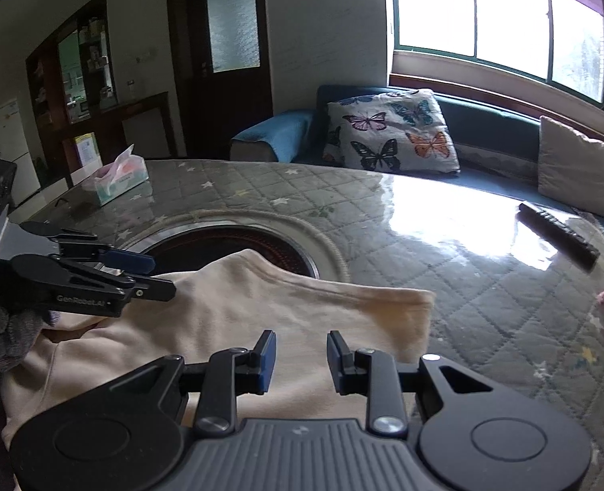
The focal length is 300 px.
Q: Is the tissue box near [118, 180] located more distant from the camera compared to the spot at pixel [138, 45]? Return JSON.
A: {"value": false}
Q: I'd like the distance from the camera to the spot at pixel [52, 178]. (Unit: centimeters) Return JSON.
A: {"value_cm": 327.7}
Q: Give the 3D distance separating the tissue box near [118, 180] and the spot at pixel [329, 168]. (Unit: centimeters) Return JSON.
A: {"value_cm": 40.4}
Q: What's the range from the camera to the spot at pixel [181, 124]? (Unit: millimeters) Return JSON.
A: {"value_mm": 2277}
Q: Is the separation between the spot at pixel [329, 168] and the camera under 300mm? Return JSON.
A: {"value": false}
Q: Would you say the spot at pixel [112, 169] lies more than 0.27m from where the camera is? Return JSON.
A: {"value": true}
